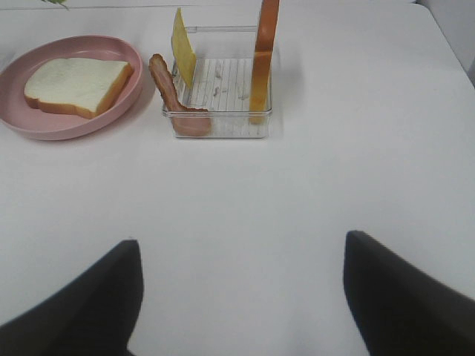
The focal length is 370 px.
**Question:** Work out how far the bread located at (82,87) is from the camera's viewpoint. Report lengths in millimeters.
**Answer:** 503 millimeters

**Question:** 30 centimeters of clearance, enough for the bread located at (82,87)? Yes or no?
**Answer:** Yes

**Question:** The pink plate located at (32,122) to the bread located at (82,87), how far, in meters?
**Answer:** 0.079 meters

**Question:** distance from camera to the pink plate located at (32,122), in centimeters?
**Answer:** 49.2 centimeters

